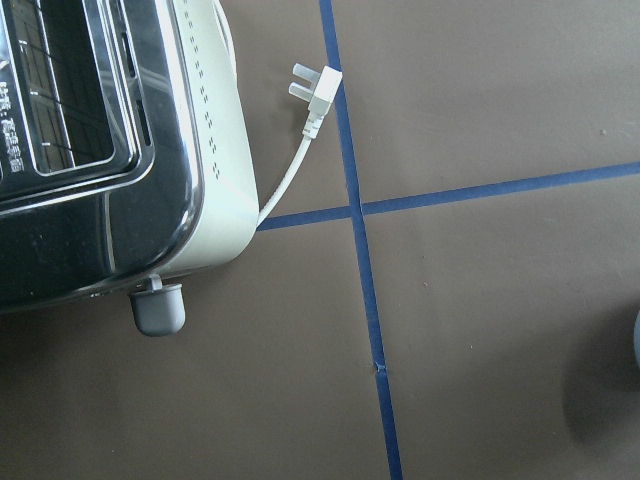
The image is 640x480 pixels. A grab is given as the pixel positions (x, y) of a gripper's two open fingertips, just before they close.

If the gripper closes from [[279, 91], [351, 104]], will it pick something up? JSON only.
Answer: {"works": true}

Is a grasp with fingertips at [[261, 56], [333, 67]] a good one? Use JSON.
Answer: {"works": false, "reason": "finger_hits_object"}

